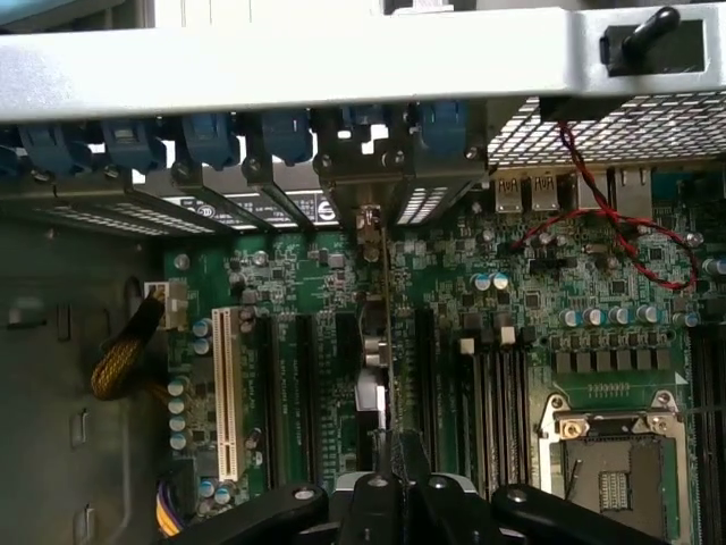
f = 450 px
### Who's closer to the camera, the point at [433, 256] or the point at [532, 66]?
The point at [532, 66]

### Who's closer to the camera, the point at [115, 159] or the point at [609, 362]?
The point at [115, 159]

### Taking depth into account, what's the distance between the point at [621, 335] and the point at [151, 282]?
About 24.9 cm

### Camera-to-point at [151, 282] range?
About 23.6 cm

### Where along the depth axis is the point at [621, 335], counting from the camera?
About 23.2 cm

### Say how far the point at [115, 159] is from the point at [532, 66].
About 10.4 cm

### Kindly provide the distance between the point at [609, 362] and the point at [644, 442].
About 4.7 cm

### Please report the distance between the lens and the point at [644, 442].
About 23.0 cm

